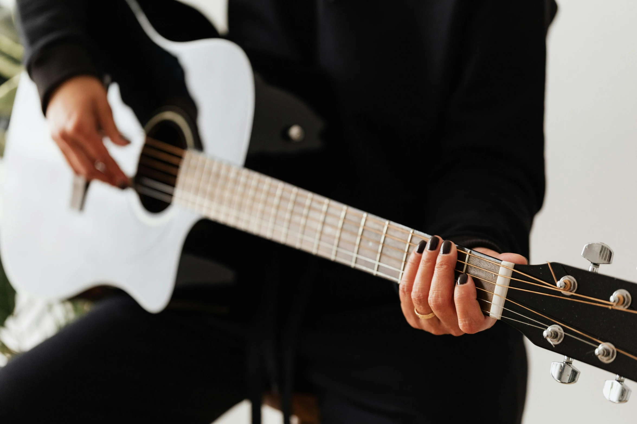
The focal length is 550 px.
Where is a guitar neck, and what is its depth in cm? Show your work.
Position in the image: (308, 219)
Endpoints: (178, 178), (494, 280)
Apparent span = sqrt((494 - 178)**2 + (280 - 178)**2) = 332 px
Actual span ~ 27.3 cm
Distance from the camera = focal length * actual span / apparent span = 550 * 27.3 / 332 = 45.2 cm
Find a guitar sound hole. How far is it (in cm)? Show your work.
Position in the image: (160, 161)
Endpoints: (150, 211), (170, 112)
Apparent span = sqrt((170 - 150)**2 + (211 - 112)**2) = 101 px
Actual span ~ 10.7 cm
Distance from the camera = focal length * actual span / apparent span = 550 * 10.7 / 101 = 58.3 cm
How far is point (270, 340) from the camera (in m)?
0.537
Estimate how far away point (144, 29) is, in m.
0.586
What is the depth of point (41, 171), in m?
0.653
